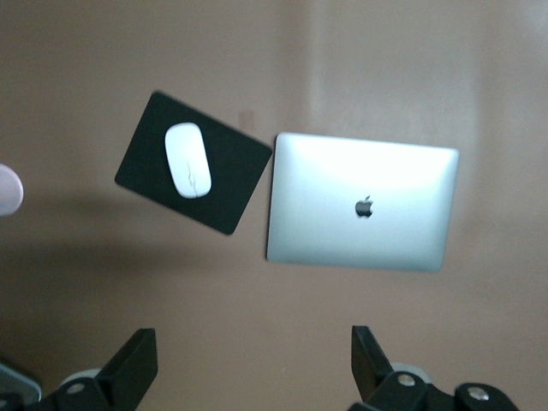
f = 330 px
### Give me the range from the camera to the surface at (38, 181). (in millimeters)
517mm.

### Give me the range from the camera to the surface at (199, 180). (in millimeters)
510mm.

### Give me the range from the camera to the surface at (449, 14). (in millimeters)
513mm.

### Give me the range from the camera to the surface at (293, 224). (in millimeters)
544mm.

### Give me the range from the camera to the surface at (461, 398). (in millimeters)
94mm.

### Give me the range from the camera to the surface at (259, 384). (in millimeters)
590mm.

